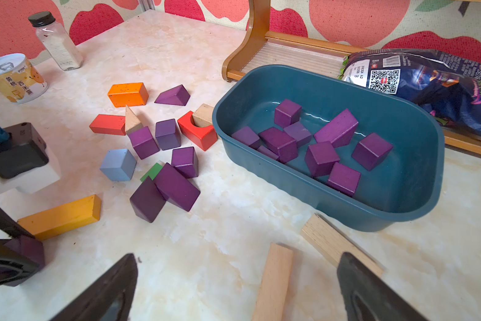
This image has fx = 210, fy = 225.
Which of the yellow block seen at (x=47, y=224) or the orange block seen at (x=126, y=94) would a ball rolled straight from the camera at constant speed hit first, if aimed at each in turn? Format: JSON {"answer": "the yellow block"}
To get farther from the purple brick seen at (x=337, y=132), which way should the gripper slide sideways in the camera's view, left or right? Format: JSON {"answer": "left"}
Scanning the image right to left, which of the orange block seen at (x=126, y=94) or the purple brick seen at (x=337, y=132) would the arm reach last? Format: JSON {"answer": "the orange block"}
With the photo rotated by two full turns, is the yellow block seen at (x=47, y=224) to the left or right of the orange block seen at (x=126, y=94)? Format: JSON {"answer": "left"}
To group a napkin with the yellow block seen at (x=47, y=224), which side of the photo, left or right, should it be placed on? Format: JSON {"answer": "left"}
